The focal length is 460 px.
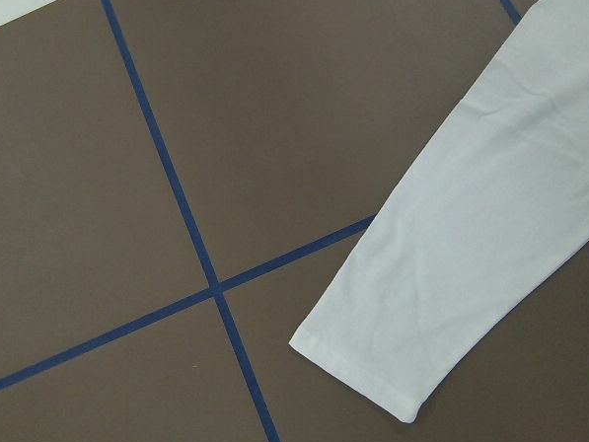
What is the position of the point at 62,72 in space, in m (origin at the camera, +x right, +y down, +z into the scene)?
(-0.266, -0.170, 0.525)

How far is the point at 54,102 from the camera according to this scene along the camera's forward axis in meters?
0.517

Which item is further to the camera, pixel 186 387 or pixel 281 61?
pixel 281 61

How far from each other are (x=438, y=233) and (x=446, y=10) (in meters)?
0.247

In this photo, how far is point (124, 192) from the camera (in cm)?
48.5

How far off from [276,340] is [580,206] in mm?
317

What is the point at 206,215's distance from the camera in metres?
0.472

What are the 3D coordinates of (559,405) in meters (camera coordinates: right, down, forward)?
(0.234, 0.163, 0.404)

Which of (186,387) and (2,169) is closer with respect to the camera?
(186,387)

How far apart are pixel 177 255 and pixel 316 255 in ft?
0.463

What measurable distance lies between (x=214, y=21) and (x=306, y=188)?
0.226 metres

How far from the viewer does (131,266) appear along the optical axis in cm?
46.6

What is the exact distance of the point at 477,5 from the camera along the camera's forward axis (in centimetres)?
50.0

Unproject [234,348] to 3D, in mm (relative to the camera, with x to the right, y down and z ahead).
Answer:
(-58, 123, 438)

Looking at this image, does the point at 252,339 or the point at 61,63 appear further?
the point at 61,63

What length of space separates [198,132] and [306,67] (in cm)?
13.6

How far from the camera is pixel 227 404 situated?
427mm

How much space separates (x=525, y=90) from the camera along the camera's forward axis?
0.471 m

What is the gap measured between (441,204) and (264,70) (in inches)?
9.29

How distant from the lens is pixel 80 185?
0.491 meters

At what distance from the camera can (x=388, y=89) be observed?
486mm
